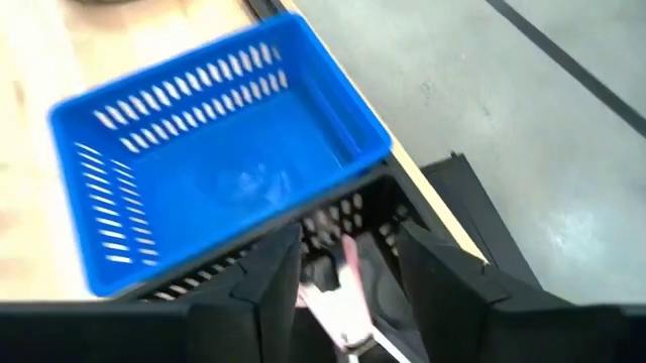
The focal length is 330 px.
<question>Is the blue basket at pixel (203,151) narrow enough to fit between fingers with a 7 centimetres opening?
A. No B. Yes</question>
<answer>A</answer>
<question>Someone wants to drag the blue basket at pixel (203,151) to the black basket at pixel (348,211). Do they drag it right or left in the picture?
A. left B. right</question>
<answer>B</answer>
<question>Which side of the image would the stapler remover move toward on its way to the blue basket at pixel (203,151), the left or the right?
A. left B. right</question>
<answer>A</answer>
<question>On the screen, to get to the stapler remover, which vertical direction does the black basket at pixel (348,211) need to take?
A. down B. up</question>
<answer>A</answer>
